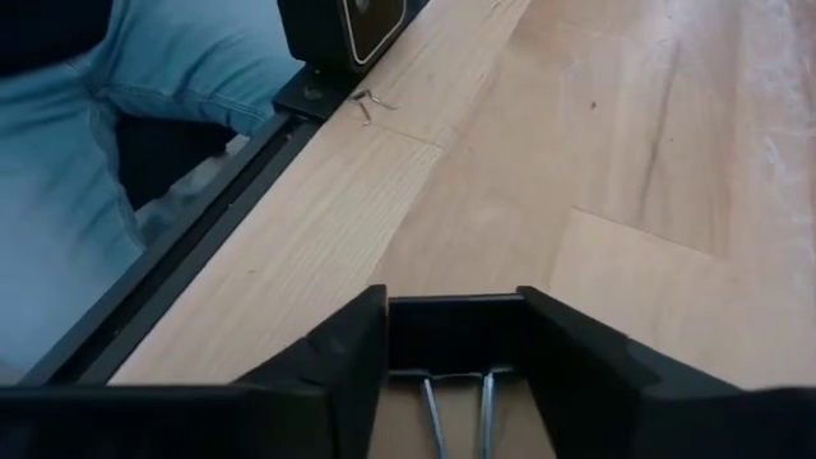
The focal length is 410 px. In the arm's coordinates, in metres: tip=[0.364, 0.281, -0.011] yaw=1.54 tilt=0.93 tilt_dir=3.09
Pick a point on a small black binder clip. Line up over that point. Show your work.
Small black binder clip: at (455, 334)
Where the gripper would land: (449, 300)
Gap right in the picture ≈ 0.000 m
Gap up in the picture ≈ -0.011 m
Picture right, in the arm's axes = (cos(yaw), sin(yaw)) = (cos(1.54), sin(1.54)) = (0.031, 1.000)
Picture up, in the arm's axes = (-sin(yaw), cos(yaw)) = (-1.000, 0.031)
Move = gap right × picture right + gap up × picture up = 0.000 × (0.031, 1.000) + (-0.011) × (-1.000, 0.031) = (0.011, 0.000) m
New position = tip + move = (0.364, 0.281) + (0.011, 0.000) = (0.375, 0.281) m
Distance to move = √(0.011² + 0.000²) = 0.011 m
Lined up to begin with (within 0.02 m)? 0.011 < 0.02, so yes
